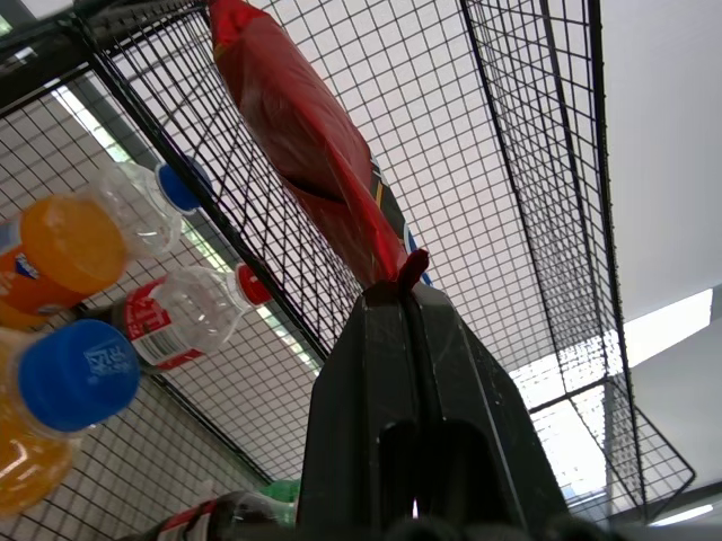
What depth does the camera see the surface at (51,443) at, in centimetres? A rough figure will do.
15 cm.
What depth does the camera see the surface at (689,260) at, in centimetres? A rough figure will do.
77 cm.
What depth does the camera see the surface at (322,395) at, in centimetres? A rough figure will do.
7 cm.
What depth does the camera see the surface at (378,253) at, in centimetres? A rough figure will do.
9 cm.
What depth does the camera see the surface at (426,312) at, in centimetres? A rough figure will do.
8 cm.
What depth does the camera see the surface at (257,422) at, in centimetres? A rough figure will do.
56 cm.
